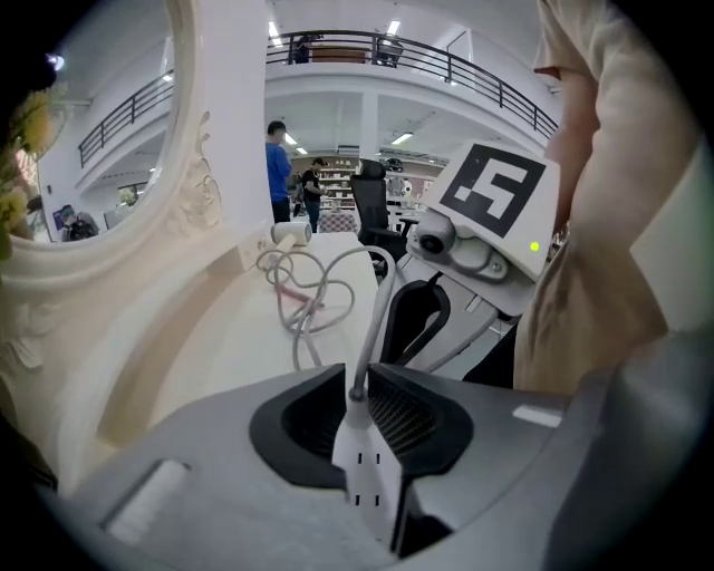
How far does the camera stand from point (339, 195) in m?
4.199

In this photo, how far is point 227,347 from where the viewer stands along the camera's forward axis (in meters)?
0.196

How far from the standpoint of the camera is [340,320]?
0.258 meters

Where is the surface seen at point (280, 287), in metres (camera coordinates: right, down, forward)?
(-0.155, 0.009, 0.317)

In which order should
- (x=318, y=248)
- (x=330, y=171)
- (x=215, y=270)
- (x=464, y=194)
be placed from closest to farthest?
(x=464, y=194), (x=215, y=270), (x=318, y=248), (x=330, y=171)

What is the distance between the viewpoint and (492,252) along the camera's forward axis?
88 mm

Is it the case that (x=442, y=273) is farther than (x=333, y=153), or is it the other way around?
(x=333, y=153)

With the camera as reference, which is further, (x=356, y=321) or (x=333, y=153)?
(x=333, y=153)

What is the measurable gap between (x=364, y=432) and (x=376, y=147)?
3069 millimetres

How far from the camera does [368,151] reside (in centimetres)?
224.3

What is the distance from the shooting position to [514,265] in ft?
0.270

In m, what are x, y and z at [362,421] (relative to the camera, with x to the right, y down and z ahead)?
(0.003, 0.129, 0.131)

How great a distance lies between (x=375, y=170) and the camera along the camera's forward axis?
1.362 meters

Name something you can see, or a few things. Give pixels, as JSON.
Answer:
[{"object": "narrow white power strip", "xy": [365, 474]}, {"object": "grey cord", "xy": [374, 325]}]

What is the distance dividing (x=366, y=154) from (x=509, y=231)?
117.14 inches

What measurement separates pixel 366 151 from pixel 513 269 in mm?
2988

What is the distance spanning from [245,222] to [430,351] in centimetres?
72.9

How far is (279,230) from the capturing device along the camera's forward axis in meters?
0.484
